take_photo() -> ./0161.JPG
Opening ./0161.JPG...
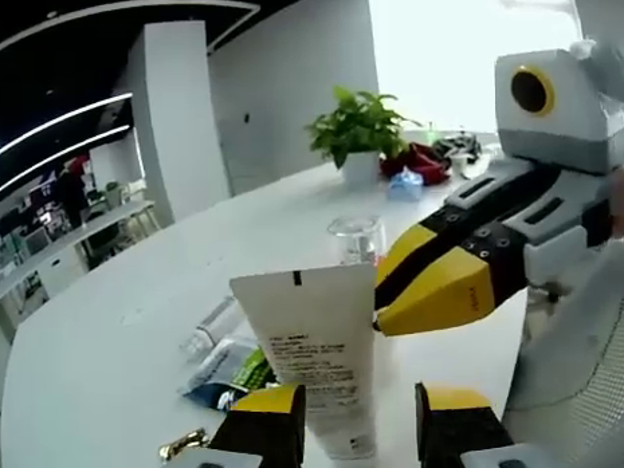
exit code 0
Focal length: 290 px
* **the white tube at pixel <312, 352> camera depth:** 4 in
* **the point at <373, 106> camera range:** 36 in
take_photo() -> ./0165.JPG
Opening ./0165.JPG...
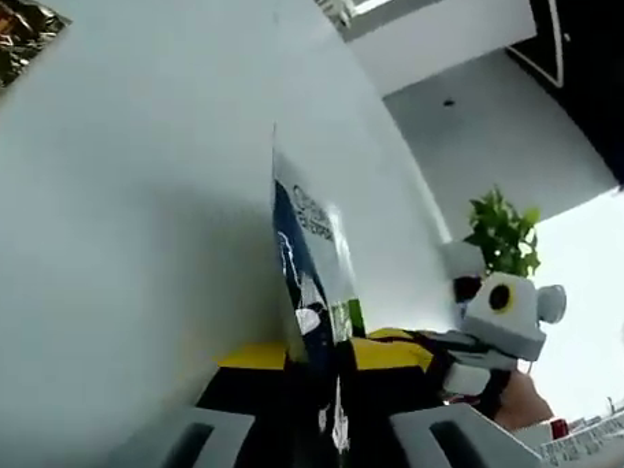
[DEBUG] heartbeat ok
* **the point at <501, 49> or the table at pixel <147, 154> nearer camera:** The table at pixel <147, 154>
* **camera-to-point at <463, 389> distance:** 6 in
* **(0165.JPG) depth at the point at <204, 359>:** 3 in
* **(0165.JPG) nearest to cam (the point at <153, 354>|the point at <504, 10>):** The point at <153, 354>
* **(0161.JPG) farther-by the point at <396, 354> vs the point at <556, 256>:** 8 in
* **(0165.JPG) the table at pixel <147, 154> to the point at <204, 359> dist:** 3 in
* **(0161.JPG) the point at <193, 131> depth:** 100 in
